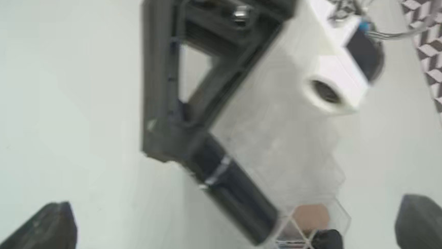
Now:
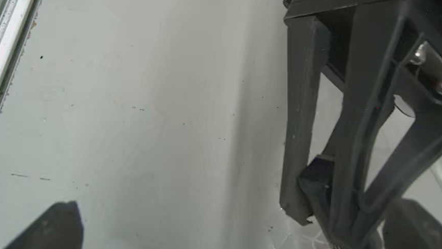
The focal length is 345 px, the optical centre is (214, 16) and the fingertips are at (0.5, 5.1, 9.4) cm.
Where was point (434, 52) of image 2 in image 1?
out of view
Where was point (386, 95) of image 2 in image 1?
[177, 30]
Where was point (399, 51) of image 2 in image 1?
out of view
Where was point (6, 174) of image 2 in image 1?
out of view
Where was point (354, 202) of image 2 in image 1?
[171, 121]
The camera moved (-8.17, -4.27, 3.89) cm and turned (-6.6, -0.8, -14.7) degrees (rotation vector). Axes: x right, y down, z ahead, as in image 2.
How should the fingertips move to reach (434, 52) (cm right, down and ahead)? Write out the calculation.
In image 1: out of view, so can't triangulate
Depth ≈ 12.9 cm
Right of the camera = (x - centre x) · depth / focal length = (434 - 214) · 12.9 / 345 = 8.2 cm
Down from the camera = (y - centre y) · depth / focal length = (52 - 16) · 12.9 / 345 = 1.3 cm
Offset = (right, down, depth) - fingertips = (8.2, 1.3, 12.9) - (0.5, 5.1, 9.4) = (7.7, -3.8, 3.5) cm
Between the fingers? no
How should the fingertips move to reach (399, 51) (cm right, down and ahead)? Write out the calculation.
In image 1: out of view, so can't triangulate
Depth ≈ 12.6 cm
Right of the camera = (x - centre x) · depth / focal length = (399 - 214) · 12.6 / 345 = 6.8 cm
Down from the camera = (y - centre y) · depth / focal length = (51 - 16) · 12.6 / 345 = 1.3 cm
Offset = (right, down, depth) - fingertips = (6.8, 1.3, 12.6) - (0.5, 5.1, 9.4) = (6.3, -3.8, 3.2) cm
Between the fingers? no
